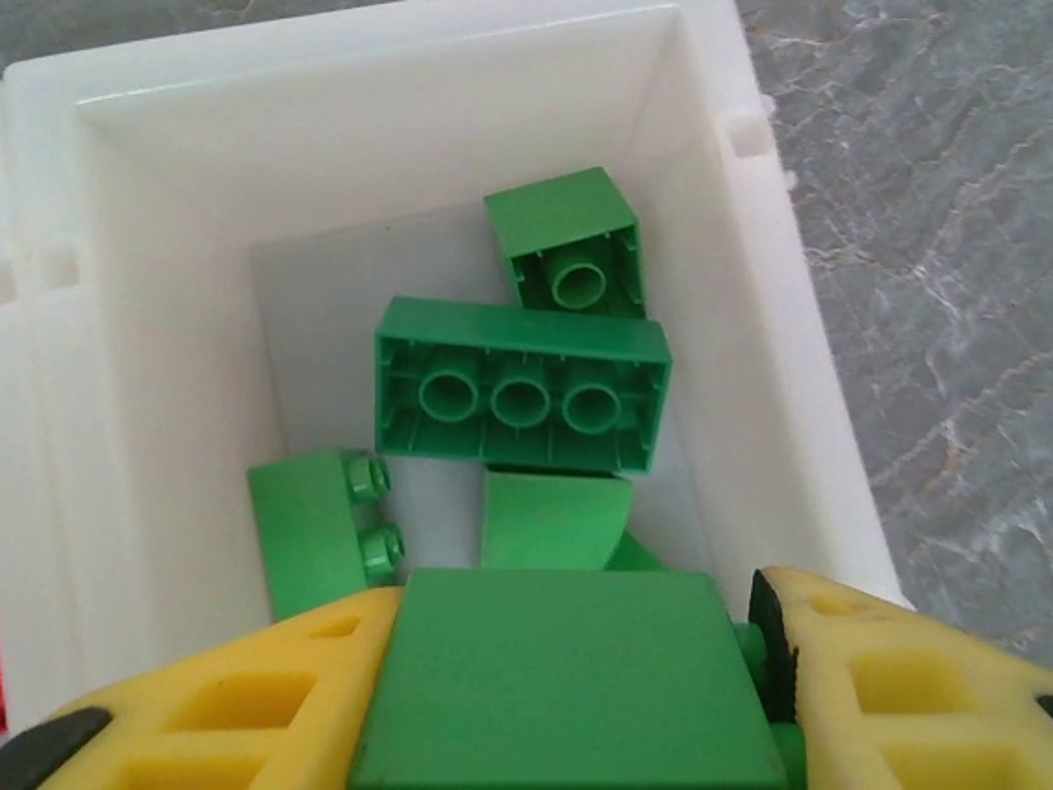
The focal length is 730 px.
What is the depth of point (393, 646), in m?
0.073
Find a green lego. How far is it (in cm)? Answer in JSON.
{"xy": [329, 547], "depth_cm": 14.8}
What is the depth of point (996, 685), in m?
0.063
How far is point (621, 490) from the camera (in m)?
0.156
